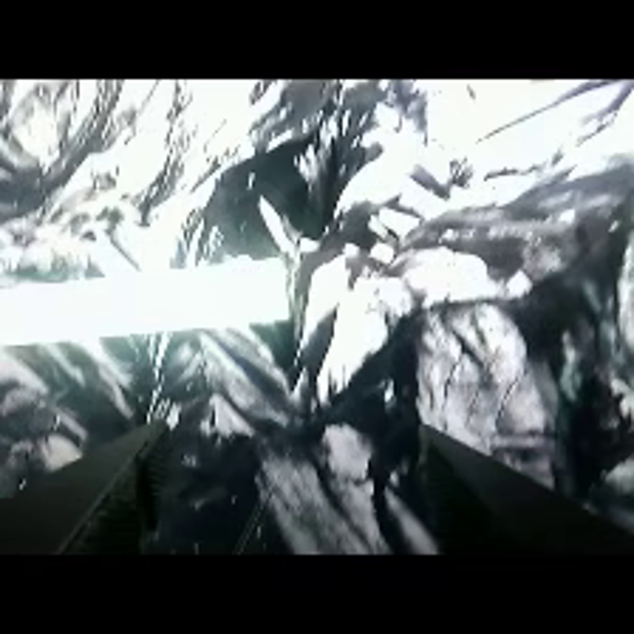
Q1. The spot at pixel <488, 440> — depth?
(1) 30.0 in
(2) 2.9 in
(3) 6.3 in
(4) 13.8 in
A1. 4

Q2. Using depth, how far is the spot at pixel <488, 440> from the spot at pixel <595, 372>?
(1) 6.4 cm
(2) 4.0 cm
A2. 1

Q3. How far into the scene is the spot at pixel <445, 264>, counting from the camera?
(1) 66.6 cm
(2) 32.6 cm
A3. 2

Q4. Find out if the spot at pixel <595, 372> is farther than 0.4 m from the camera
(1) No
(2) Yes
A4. 1

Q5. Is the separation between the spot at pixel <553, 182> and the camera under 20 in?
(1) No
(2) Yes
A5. 2

